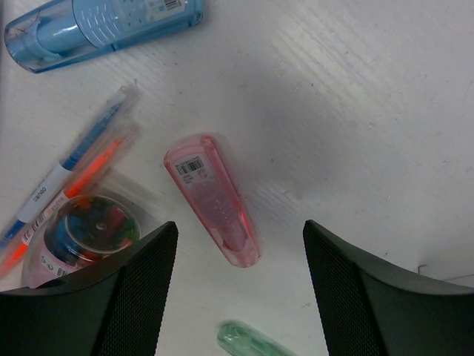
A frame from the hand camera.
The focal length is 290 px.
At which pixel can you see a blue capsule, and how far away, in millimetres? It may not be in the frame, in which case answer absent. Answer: [104, 26], 112 millimeters
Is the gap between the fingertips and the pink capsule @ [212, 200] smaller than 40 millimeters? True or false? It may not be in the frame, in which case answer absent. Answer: True
